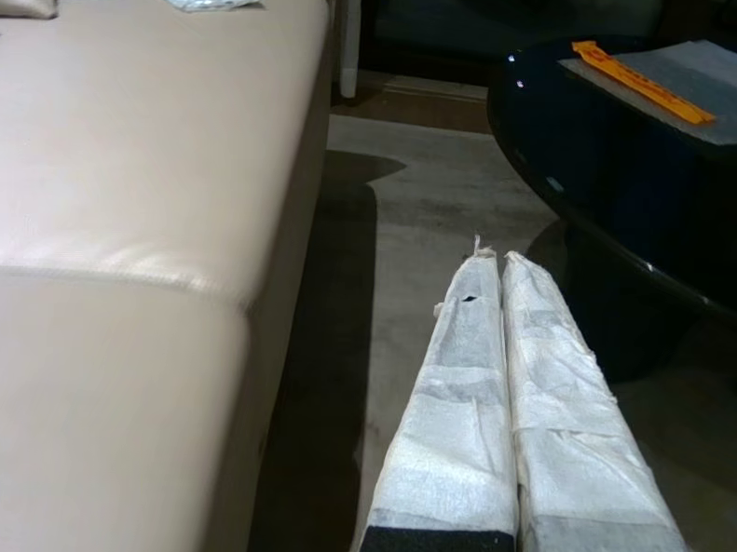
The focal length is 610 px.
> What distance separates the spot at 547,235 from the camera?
1362 millimetres.
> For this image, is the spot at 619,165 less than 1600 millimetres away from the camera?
Yes.
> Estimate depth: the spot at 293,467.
846 millimetres.
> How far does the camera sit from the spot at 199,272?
508 millimetres.
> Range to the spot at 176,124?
666 millimetres.
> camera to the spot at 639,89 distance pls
885 millimetres.
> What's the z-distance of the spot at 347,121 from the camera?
1708 millimetres.
